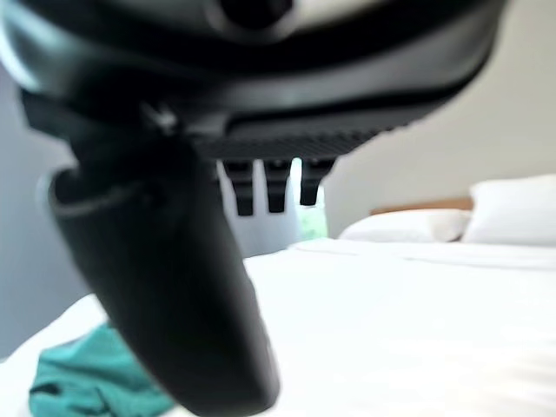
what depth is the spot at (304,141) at 0.077 m.
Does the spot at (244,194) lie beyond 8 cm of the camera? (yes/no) Yes.
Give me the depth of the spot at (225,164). 0.125 m.
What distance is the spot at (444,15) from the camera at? 0.050 m.
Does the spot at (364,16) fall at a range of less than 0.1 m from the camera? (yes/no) Yes.
